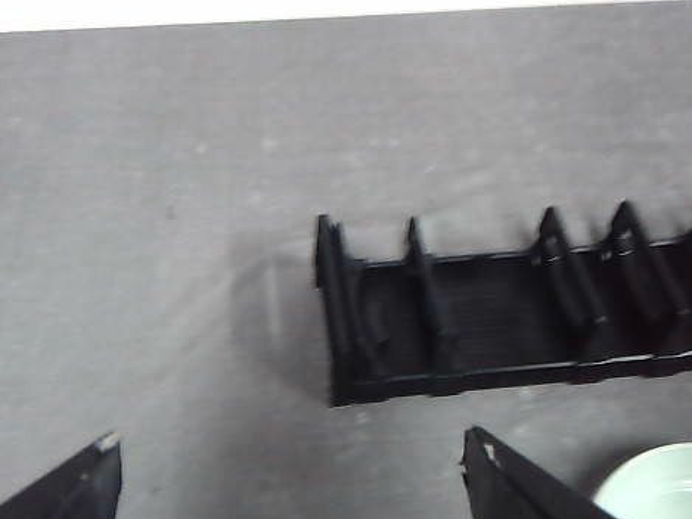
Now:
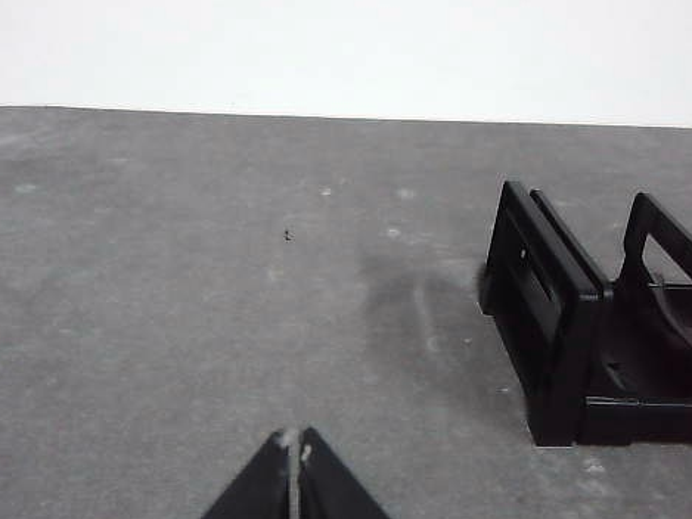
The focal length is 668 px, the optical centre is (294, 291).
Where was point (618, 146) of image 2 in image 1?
[460, 47]
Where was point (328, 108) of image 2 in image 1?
[201, 13]
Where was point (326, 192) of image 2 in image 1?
[202, 148]
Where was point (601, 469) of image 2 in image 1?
[366, 420]
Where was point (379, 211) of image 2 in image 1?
[245, 171]
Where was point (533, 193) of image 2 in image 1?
[332, 228]
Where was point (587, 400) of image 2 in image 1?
[354, 383]
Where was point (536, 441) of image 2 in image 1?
[331, 404]
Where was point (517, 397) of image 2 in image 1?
[325, 368]
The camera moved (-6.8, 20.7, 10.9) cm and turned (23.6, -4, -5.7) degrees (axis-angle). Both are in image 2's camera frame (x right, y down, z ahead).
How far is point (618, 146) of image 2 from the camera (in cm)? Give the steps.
Same point in image 1: (460, 47)
Lens distortion: small
With the camera's turn undone = (460, 47) rotated by (-23.6, 4, 5.7) degrees = (510, 349)
Parallax in y = 349 - 146 = 203 px
Pixels from centre = 349 - 291 = 58 px
Depth = (focal length · move down - pixels from centre · move ahead) / parallax = (668 · 20.7 - 58 · 10.9) / 203 = (13827.6 - 632.2) / 203 = 13195.4 / 203 = 65.0 cm
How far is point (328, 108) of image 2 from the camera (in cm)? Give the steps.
Same point in image 1: (201, 13)
Lens distortion: small
With the camera's turn undone = (201, 13) rotated by (-23.6, 4, 5.7) degrees = (267, 298)
Parallax in y = 298 - 108 = 190 px
Pixels from centre = 298 - 291 = 7 px
Depth = (focal length · move down - pixels from centre · move ahead) / parallax = (668 · 20.7 - 7 · 10.9) / 190 = (13827.6 - 76.3) / 190 = 13751.3 / 190 = 72.4 cm
